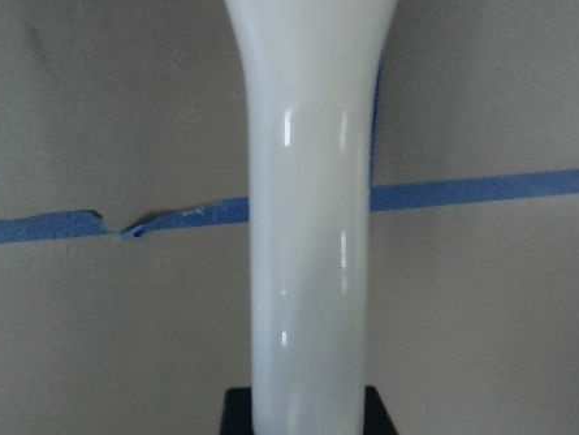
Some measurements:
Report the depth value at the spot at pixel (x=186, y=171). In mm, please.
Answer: Close to 187 millimeters.
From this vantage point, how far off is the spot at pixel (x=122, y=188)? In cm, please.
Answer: Estimated at 18.7 centimeters.
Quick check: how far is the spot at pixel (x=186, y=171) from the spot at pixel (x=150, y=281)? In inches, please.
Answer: I'd say 1.8 inches.
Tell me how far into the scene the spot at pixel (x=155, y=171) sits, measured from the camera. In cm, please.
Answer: Depth: 18.5 centimeters.
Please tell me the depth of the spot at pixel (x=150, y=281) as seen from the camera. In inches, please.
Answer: Roughly 8.2 inches from the viewpoint.
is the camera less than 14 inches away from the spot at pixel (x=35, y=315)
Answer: Yes
